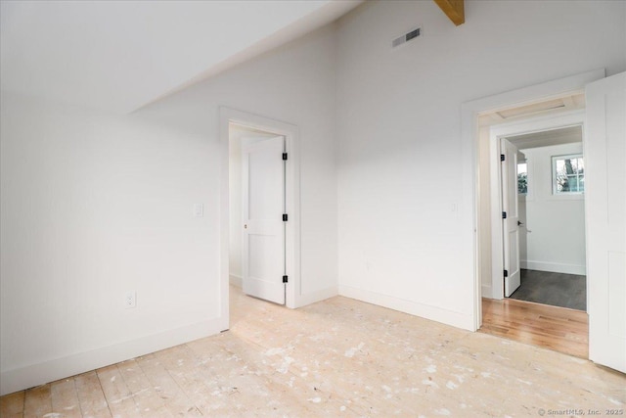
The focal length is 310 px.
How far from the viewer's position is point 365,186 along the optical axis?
379cm

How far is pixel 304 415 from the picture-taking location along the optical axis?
171 centimetres

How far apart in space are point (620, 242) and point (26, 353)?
396 cm

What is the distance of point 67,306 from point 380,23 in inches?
160

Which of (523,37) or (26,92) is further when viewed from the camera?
(523,37)

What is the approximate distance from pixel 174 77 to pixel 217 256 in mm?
1658

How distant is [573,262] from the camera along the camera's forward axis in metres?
5.32

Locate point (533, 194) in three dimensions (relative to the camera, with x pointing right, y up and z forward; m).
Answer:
(4.18, 0.28, 5.84)

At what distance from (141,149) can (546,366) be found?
3.45m

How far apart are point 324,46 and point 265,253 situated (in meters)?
2.75

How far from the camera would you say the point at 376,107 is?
3680 millimetres

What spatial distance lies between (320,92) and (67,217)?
2.97 meters

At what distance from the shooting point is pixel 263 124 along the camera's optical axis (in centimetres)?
327

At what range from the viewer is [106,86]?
1.85m

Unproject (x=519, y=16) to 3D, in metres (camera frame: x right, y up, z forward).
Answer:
(1.74, 1.62, 2.59)

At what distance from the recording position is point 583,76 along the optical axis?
2291 mm

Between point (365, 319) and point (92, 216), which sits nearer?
point (92, 216)

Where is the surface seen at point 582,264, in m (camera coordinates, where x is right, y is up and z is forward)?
(4.55, -0.94, 5.20)

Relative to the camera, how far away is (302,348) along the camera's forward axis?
2.52 m

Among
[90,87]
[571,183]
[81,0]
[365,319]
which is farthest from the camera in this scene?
[571,183]

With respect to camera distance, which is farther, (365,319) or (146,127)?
(365,319)

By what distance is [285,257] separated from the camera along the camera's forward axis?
365 centimetres

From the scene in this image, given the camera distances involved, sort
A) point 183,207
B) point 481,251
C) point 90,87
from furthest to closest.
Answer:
1. point 481,251
2. point 183,207
3. point 90,87
